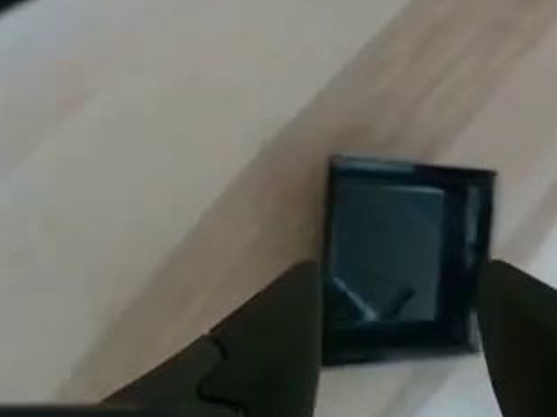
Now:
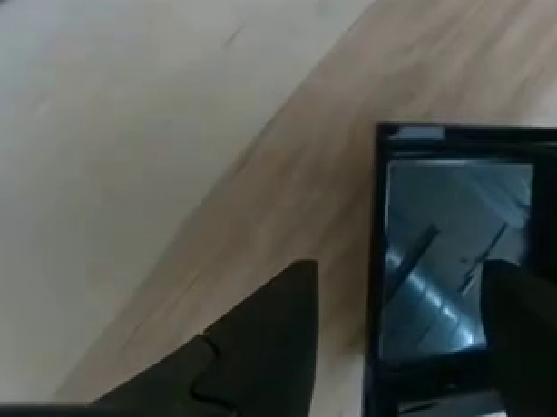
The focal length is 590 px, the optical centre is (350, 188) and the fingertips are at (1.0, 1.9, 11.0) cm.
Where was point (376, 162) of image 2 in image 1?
[328, 184]
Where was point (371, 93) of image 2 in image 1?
[325, 140]
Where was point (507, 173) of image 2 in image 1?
[424, 196]
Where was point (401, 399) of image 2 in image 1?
[346, 345]
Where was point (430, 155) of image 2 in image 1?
[368, 180]
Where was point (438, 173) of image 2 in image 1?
[374, 193]
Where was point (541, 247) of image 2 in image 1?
[448, 254]
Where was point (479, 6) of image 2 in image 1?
[402, 87]
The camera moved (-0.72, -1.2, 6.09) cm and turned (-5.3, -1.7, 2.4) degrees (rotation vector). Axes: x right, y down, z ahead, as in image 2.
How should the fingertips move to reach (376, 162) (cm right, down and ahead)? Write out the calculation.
Same point in image 1: (328, 184)
Lens distortion: small
Without the rotation = (328, 184) rotated by (5.3, 1.7, -2.4) degrees = (344, 130)
Shift in x = 344 − 376 = -32 px
Pixels from centre = 344 − 350 = -6 px
Depth = (focal length × move right − pixels from centre × move ahead) / shift = (590 × (-0.72) − (-6) × 6.09) / (-32) = (-424.8 − (-36.54)) / (-32) = -388.26 / (-32) = 12.1 cm
Right of the camera = (x − centre x) × depth / focal length = (376 − 350) × 12.1 / 590 = 0.5 cm
Down from the camera = (y − centre y) × depth / focal length = (162 − 188) × 12.1 / 590 = -0.5 cm
From the fingertips = (right, down, depth) − fingertips = (0.5, -0.5, 12.1) − (1.0, 1.9, 11.0) = (-0.5, -2.4, 1.1) cm
Would closing now pinch that exact spot? no
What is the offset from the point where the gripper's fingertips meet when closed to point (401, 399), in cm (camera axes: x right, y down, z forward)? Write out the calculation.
Same point in image 1: (346, 345)
Lens distortion: small
Without the rotation = (346, 345) rotated by (5.3, 1.7, -2.4) degrees = (369, 288)
Shift in y = 288 − 399 = -111 px
Pixels from centre = 288 − 188 = 100 px
Depth = (focal length × move down − pixels from centre × move ahead) / shift = (590 × (-1.2) − 100 × 6.09) / (-111) = (-708 − 609) / (-111) = -1317 / (-111) = 11.9 cm
Right of the camera = (x − centre x) × depth / focal length = (401 − 350) × 11.9 / 590 = 1.0 cm
Down from the camera = (y − centre y) × depth / focal length = (399 − 188) × 11.9 / 590 = 4.3 cm
From the fingertips = (right, down, depth) − fingertips = (1.0, 4.3, 11.9) − (1.0, 1.9, 11.0) = (0.0, 2.4, 0.9) cm
Would closing now pinch that exact spot? no
